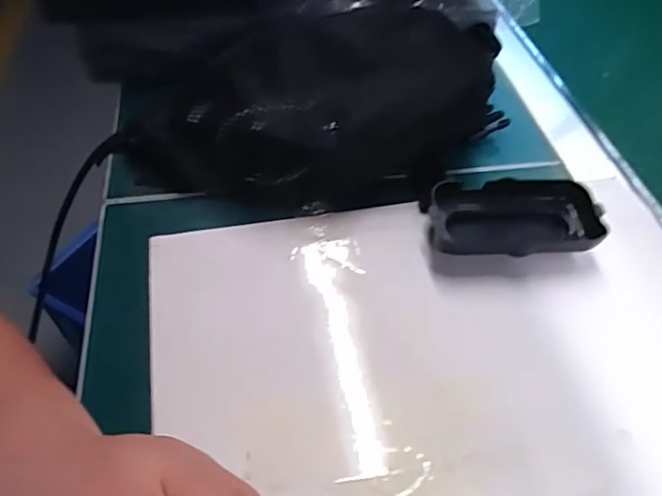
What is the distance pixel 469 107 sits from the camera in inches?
16.36

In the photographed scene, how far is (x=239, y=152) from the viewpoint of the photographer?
14.65 inches

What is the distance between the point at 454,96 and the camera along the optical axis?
39.7 cm

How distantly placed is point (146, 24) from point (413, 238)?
0.837ft

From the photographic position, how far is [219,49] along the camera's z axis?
0.405 meters

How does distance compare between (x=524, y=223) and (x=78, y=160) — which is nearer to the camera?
(x=524, y=223)

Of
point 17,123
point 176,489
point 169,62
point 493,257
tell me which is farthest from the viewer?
point 17,123

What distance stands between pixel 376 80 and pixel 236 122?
3.94 inches

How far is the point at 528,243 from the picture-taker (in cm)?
35.8

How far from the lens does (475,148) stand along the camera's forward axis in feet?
1.405

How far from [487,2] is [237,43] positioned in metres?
0.225

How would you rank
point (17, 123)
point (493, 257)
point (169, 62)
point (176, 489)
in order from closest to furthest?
point (176, 489), point (493, 257), point (169, 62), point (17, 123)

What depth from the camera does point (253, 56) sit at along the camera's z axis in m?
0.390

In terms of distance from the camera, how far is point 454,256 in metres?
0.354

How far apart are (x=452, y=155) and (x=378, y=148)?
63 millimetres

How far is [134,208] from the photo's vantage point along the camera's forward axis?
1.251ft

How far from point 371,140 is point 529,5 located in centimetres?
21.2

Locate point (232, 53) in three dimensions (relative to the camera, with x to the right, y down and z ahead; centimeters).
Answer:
(-7.3, -14.4, 39.8)

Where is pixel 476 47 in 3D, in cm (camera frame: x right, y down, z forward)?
(11.7, -16.1, 43.3)

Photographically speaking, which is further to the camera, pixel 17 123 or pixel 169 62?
pixel 17 123

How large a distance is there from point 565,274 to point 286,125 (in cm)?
21.0

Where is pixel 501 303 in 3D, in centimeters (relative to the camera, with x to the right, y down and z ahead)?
(11.2, 3.6, 35.6)

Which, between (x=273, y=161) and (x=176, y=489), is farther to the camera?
(x=273, y=161)
